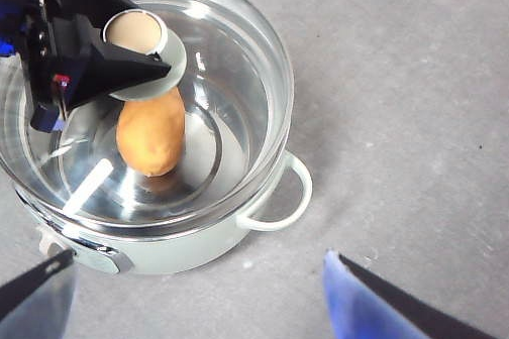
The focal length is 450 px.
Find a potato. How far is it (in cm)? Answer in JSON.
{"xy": [150, 124], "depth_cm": 40.3}
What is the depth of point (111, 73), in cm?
28.9
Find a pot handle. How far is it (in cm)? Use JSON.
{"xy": [243, 219], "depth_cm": 35.6}
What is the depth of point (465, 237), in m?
0.470
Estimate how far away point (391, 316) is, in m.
0.094
